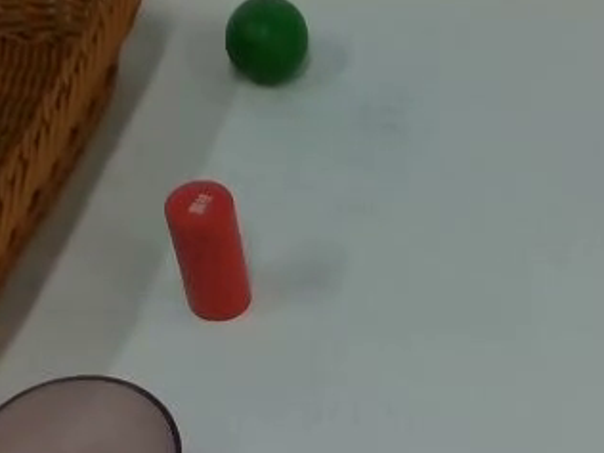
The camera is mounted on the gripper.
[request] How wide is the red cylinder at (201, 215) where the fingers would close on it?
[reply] 2.7 centimeters
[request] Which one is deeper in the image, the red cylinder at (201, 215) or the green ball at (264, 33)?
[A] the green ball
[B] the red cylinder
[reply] A
